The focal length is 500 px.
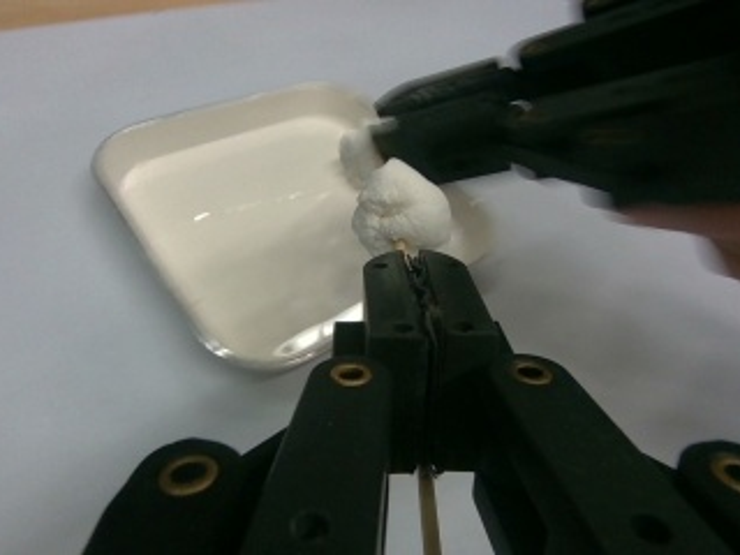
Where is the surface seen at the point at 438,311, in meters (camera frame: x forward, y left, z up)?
(0.087, -0.012, -0.006)

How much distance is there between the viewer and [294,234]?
0.789 ft

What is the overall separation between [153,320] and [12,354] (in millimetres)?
49

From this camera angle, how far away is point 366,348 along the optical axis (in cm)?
8.1

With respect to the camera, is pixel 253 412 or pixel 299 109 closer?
pixel 253 412

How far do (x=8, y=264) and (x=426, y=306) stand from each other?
19.5 centimetres

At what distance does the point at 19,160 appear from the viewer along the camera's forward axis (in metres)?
0.239

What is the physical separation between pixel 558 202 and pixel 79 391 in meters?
0.262

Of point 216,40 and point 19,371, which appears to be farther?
point 216,40

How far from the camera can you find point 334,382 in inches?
2.85

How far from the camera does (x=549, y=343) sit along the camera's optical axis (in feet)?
0.760

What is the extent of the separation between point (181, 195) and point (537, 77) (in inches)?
6.82

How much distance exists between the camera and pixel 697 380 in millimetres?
235

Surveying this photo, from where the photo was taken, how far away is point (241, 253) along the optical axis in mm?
228

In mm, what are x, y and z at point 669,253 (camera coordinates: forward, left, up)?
(289, -172, 14)

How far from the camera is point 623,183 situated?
11.0 cm

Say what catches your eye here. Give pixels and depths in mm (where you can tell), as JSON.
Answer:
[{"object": "white marshmallow", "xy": [401, 209], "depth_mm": 138}, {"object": "thin wooden skewer", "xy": [428, 521]}, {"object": "white square tray", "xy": [220, 197], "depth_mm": 246}]

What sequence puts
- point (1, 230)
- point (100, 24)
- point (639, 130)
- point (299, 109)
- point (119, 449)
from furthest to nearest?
point (100, 24), point (299, 109), point (1, 230), point (119, 449), point (639, 130)
